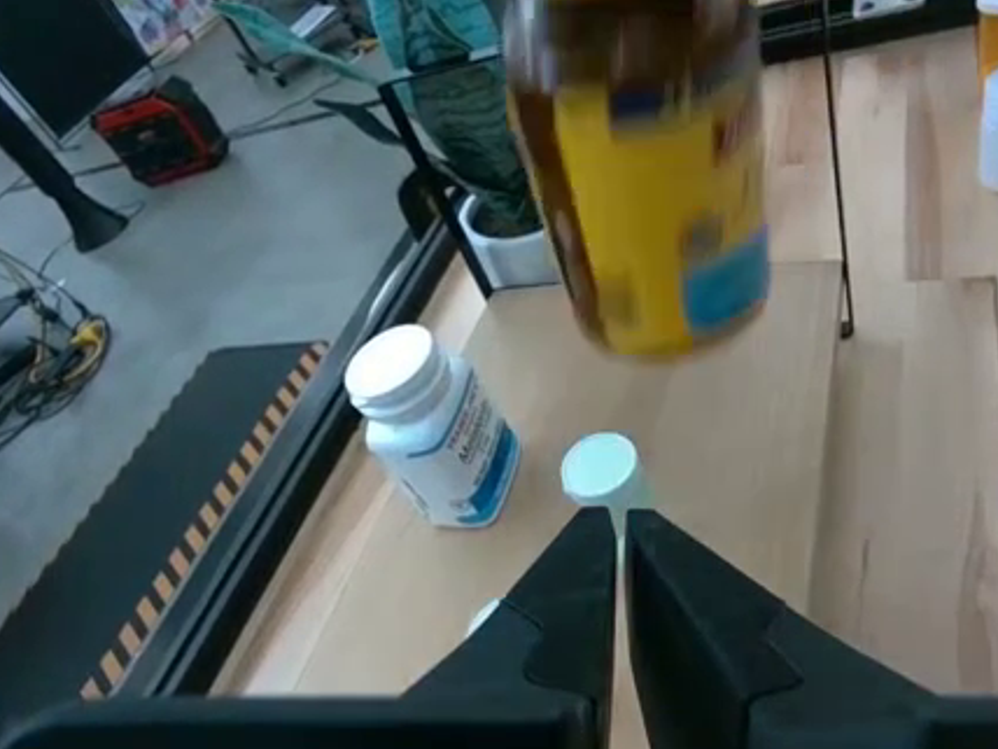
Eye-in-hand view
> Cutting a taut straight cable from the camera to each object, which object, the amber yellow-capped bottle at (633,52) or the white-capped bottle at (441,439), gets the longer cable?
the white-capped bottle
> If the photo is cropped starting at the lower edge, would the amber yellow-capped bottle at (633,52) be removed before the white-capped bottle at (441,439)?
no
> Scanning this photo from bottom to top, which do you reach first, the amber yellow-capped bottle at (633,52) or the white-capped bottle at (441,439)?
the white-capped bottle
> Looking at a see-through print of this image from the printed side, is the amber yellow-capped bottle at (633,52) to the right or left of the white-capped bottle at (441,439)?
right
